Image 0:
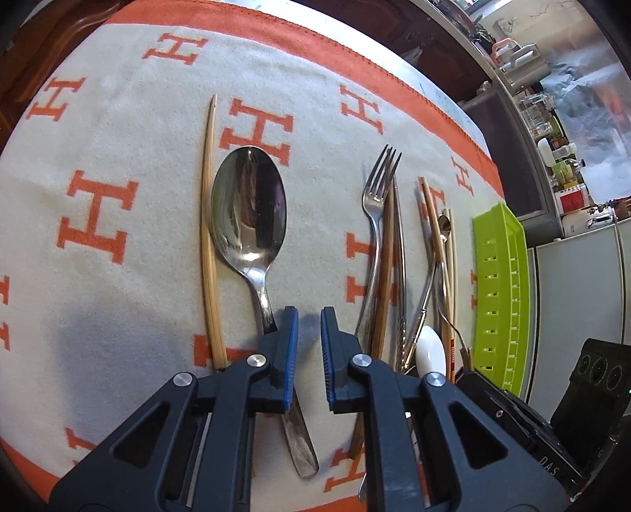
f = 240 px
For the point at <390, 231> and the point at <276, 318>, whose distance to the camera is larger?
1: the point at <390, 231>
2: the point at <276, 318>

1: the point at <390, 231>

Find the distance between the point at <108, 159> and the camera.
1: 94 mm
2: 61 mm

1: 94 mm

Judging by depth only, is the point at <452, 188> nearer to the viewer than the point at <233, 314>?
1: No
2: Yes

1: No

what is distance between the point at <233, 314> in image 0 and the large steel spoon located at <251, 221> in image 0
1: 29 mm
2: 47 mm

2: 47 mm

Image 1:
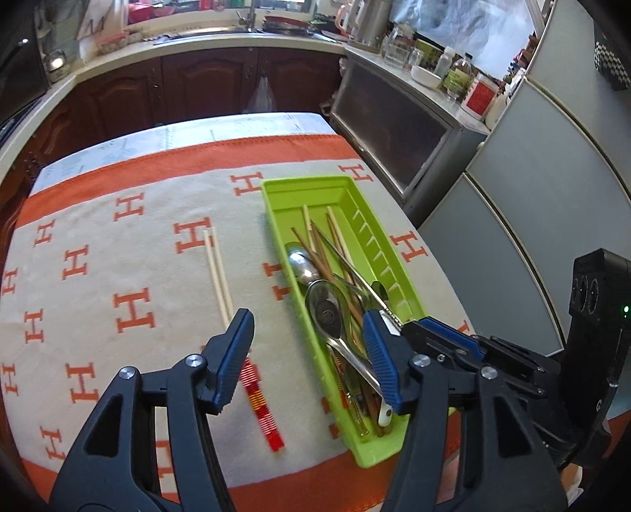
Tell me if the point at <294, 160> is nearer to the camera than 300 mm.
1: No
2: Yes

1: No

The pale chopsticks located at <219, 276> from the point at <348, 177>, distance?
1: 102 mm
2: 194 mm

2: 194 mm

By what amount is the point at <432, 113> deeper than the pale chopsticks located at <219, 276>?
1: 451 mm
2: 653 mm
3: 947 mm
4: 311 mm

4: 311 mm

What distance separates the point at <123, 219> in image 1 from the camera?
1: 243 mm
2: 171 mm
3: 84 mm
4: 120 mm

1: 243 mm

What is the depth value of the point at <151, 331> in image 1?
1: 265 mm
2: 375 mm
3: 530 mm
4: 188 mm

4: 188 mm

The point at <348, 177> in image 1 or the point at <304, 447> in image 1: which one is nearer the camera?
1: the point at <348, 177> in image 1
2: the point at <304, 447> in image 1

2: the point at <304, 447> in image 1

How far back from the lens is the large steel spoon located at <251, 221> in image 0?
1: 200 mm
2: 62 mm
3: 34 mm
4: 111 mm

4: 111 mm

